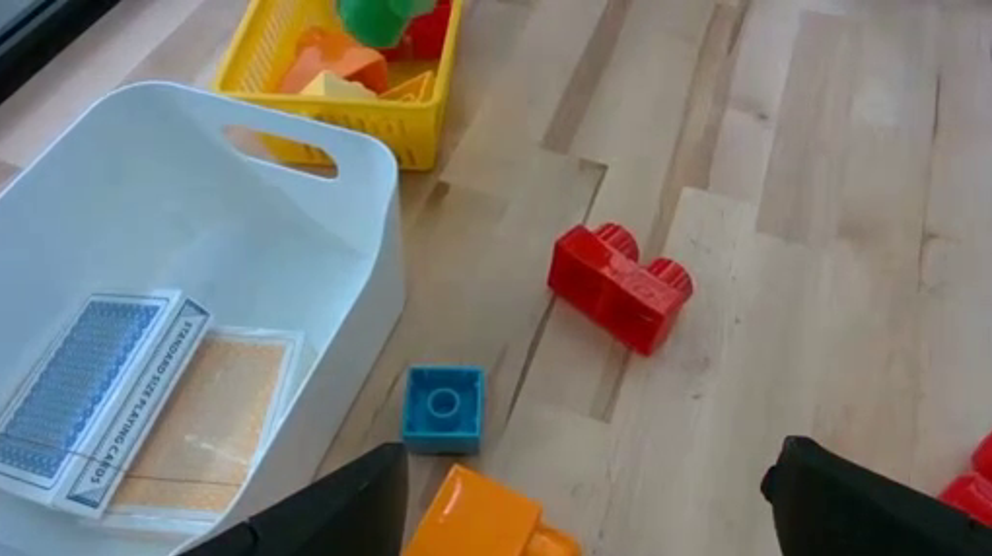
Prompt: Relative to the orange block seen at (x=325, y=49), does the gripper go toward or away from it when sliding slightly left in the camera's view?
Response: Toward

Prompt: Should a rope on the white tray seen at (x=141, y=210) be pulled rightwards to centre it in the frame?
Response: Yes

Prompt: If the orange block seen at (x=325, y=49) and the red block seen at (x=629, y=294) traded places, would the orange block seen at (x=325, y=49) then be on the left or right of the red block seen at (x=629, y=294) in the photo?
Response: Right

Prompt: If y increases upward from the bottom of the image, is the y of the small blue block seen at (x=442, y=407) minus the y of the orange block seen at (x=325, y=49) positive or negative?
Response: Negative

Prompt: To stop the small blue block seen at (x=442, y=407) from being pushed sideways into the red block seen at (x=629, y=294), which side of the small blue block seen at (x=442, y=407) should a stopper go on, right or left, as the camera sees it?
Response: Right

